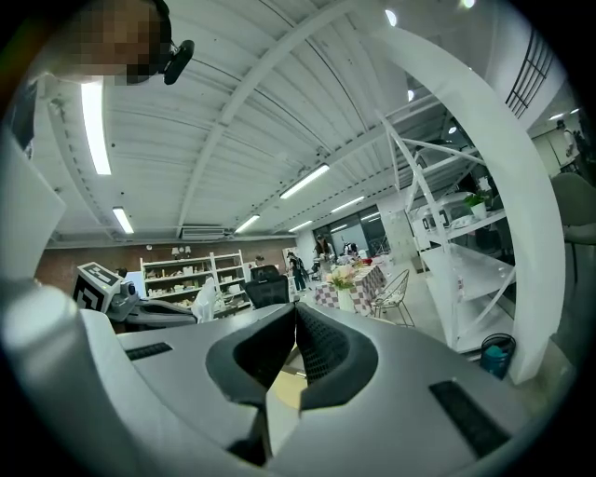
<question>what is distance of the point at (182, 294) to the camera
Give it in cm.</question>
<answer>~314.9 cm</answer>
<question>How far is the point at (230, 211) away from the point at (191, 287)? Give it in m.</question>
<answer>~2.531 m</answer>
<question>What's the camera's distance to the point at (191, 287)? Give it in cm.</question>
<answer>~337.8 cm</answer>
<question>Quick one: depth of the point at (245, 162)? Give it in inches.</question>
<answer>~85.4 in</answer>
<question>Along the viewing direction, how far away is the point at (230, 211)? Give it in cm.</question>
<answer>~365.1 cm</answer>
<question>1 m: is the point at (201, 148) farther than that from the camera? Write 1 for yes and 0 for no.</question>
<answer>1</answer>
